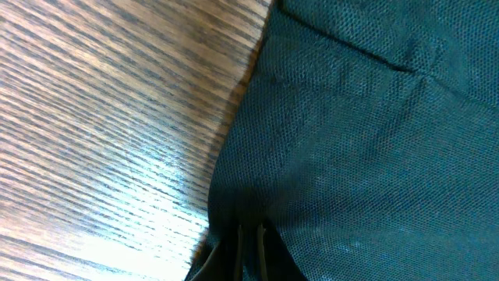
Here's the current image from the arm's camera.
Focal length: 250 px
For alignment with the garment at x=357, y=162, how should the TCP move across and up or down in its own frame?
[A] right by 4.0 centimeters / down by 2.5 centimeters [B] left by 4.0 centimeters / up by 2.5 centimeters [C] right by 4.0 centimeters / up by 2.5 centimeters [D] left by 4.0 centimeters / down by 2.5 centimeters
C

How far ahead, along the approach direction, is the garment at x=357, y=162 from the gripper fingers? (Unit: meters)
0.008 meters.

